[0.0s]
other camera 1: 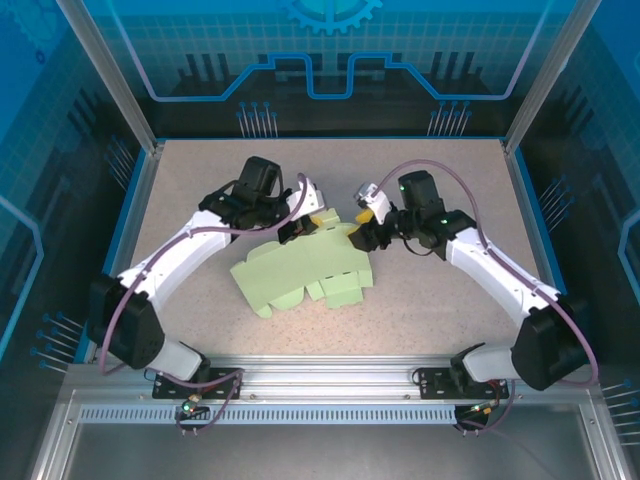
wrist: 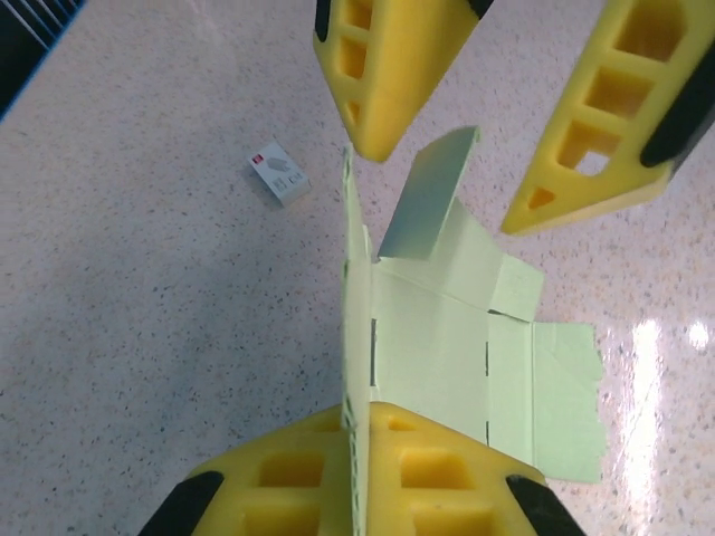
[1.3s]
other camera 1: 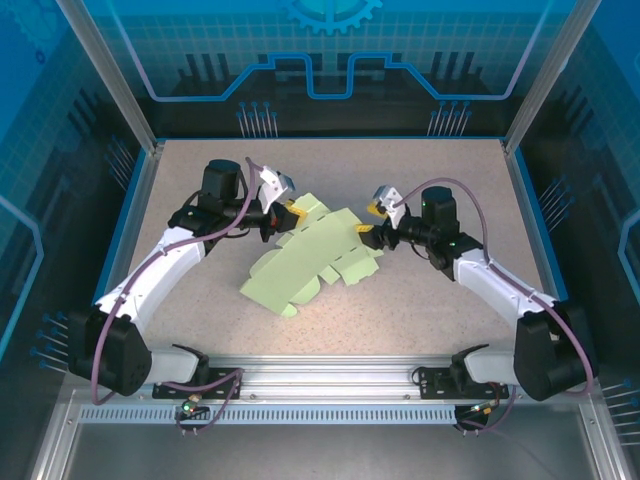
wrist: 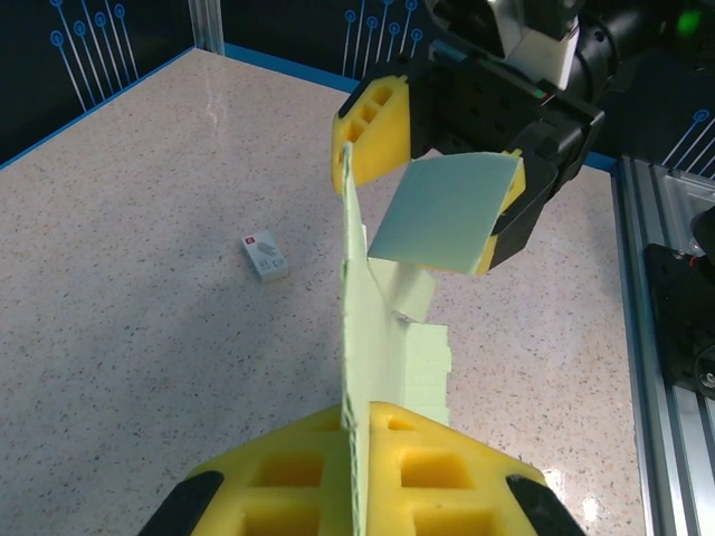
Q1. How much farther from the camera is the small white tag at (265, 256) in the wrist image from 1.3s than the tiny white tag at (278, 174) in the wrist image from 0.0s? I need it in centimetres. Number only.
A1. 6.6

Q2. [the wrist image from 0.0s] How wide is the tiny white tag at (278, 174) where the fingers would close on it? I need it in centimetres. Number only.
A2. 3.1

